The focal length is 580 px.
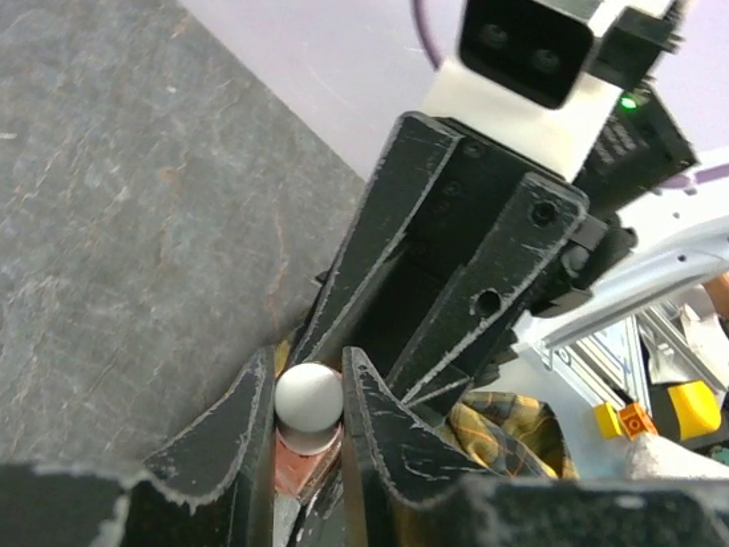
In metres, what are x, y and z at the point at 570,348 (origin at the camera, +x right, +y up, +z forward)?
(0.339, -0.125, 0.977)

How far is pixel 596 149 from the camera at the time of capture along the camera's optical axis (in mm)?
254

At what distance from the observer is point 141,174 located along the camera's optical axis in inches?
20.66

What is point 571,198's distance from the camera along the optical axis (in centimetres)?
18.2

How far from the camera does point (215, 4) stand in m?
0.743

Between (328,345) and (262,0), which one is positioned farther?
(262,0)

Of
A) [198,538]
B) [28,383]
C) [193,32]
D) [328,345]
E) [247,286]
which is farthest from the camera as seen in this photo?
[193,32]

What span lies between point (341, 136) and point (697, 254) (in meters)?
0.480

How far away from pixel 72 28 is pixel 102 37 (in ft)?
0.103

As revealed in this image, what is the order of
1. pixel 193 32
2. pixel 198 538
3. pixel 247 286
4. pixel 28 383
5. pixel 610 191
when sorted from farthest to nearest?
1. pixel 193 32
2. pixel 247 286
3. pixel 28 383
4. pixel 610 191
5. pixel 198 538

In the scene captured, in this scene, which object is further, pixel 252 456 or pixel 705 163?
pixel 705 163

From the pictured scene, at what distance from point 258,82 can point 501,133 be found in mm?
594

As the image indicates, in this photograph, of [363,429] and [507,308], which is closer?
[363,429]

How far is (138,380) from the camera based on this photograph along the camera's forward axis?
0.420 m

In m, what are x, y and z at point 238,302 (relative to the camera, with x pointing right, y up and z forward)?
(-0.119, -0.027, 0.529)

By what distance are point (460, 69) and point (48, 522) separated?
0.204 metres

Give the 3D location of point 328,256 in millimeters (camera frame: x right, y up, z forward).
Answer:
(-43, 19, 659)

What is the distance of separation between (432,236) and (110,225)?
35.5 cm

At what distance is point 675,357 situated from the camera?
145.2 cm

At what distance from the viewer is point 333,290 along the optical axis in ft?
0.607

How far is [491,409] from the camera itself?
58.7 centimetres

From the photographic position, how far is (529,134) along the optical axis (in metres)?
0.204

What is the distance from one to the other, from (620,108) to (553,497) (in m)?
0.248
